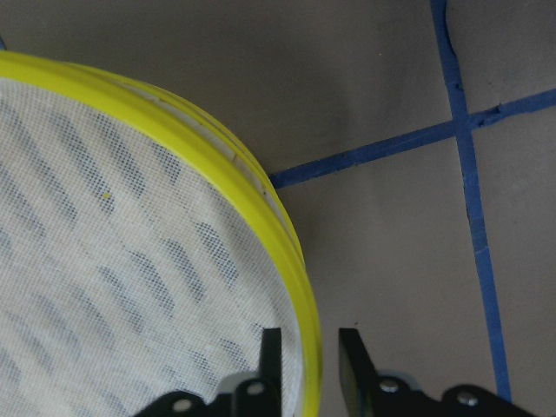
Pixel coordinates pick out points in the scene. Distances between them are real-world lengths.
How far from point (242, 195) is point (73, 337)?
0.102m

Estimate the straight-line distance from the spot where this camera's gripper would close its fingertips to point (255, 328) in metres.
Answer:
0.024

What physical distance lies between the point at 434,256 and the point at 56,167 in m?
0.223

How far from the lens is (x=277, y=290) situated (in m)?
0.146

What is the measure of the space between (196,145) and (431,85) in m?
0.173

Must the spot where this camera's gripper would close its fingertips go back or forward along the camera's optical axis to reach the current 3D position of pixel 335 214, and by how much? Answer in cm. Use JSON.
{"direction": "forward", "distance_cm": 9.1}

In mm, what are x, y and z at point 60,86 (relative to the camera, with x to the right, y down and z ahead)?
(-60, -34, 110)

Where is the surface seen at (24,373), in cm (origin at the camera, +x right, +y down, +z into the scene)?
(-10.4, 6.7, 16.4)

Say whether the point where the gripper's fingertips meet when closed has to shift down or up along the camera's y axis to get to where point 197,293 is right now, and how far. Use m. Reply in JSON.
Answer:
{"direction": "up", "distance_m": 0.025}

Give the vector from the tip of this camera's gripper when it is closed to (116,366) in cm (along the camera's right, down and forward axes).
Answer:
(-8.0, 0.7, 0.7)

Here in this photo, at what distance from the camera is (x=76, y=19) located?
212mm

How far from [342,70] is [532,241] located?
170 millimetres

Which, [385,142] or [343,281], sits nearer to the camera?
[385,142]

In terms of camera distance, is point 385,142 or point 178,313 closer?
point 178,313

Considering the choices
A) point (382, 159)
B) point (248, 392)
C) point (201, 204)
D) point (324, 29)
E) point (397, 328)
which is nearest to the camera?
point (248, 392)

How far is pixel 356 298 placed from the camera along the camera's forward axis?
0.875 ft

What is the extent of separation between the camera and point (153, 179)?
0.460ft

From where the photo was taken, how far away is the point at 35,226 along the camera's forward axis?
0.149 metres

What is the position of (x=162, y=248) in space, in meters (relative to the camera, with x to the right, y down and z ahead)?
(-0.044, 0.015, 0.152)

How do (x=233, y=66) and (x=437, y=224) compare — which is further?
(x=437, y=224)

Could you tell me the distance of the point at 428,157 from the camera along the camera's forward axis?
247mm

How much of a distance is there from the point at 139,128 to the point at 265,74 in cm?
12.9

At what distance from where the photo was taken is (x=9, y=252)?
151mm

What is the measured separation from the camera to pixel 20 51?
0.214 metres

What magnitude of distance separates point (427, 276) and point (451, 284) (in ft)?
0.059

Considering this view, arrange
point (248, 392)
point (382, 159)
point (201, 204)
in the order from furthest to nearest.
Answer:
point (382, 159)
point (201, 204)
point (248, 392)

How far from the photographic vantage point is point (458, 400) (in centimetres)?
10.5
